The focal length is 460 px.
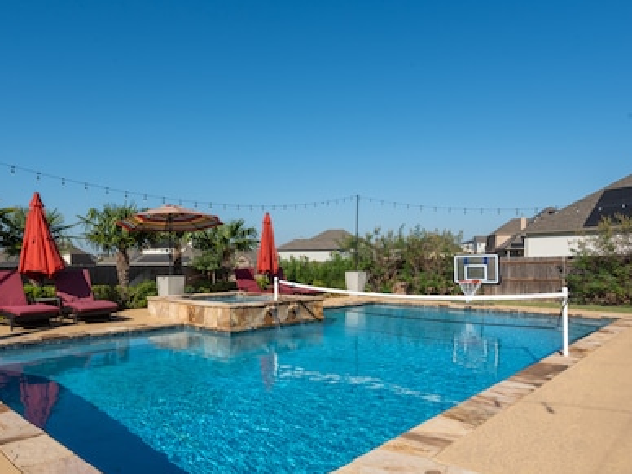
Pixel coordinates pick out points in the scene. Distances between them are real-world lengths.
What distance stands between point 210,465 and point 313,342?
520cm

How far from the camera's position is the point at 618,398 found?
15.3 ft

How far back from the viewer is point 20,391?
5.16 meters

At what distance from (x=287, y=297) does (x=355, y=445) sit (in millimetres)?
7431

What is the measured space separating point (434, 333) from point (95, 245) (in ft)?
36.7

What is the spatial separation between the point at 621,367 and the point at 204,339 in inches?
257

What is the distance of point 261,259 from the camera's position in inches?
507

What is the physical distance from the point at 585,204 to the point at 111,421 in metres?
29.2

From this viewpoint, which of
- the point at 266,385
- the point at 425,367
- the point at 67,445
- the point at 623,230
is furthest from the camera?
the point at 623,230

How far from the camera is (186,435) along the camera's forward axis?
4.26 meters

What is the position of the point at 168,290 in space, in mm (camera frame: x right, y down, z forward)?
(-3855, 1410, 11384)

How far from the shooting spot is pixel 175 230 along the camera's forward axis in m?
11.7

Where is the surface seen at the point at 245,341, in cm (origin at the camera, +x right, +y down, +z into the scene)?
(-142, 206, 875)

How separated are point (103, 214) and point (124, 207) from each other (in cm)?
78

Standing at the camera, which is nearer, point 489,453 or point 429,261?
point 489,453

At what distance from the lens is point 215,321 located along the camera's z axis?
9.40m

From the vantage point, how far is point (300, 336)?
31.3ft

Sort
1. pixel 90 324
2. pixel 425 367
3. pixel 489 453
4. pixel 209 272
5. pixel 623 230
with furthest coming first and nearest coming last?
pixel 209 272 > pixel 623 230 > pixel 90 324 > pixel 425 367 > pixel 489 453

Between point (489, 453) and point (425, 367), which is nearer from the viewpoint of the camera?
point (489, 453)

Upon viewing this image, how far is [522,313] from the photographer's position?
12890mm

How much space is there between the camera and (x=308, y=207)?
1024 inches

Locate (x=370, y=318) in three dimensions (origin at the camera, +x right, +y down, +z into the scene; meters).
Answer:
(1.35, 2.18, 12.26)

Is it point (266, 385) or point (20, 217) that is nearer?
point (266, 385)
